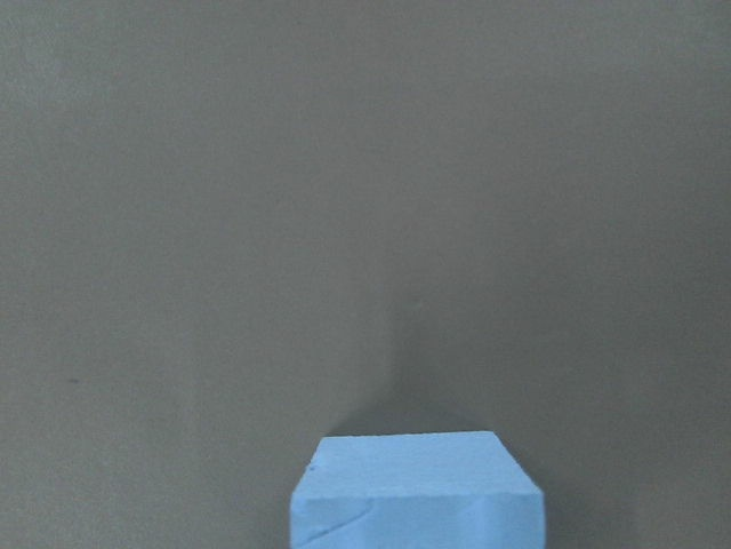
Where along the depth axis is pixel (657, 427), counting from the camera? No need to be exact. Write numbers in words.

One hundred eighty-four millimetres.

Is pixel (560, 48) nearer than 300 millimetres to the camera or not? Yes or no?

Yes.

What depth would a depth sensor at the camera report for pixel (276, 178)? No need to be exact. Write numbers in words.

One hundred ninety-three millimetres.

What's the camera depth reading for pixel (536, 358)? No need to be exact. Write numbers in words.

One hundred eighty-seven millimetres.

